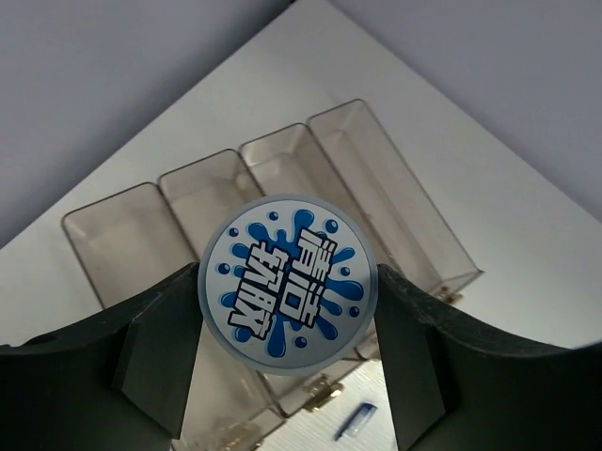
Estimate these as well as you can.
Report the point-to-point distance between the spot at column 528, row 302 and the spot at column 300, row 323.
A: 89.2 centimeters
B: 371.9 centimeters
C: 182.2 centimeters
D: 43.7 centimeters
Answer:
D
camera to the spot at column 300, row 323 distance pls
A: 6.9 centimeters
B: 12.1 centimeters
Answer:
B
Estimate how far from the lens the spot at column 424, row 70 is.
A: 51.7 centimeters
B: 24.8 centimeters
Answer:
A
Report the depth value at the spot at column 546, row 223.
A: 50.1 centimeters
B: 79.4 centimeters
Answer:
A
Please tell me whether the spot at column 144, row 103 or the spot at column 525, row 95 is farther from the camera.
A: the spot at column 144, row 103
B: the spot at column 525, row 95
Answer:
B
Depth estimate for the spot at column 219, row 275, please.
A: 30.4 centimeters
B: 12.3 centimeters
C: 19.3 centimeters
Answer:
B
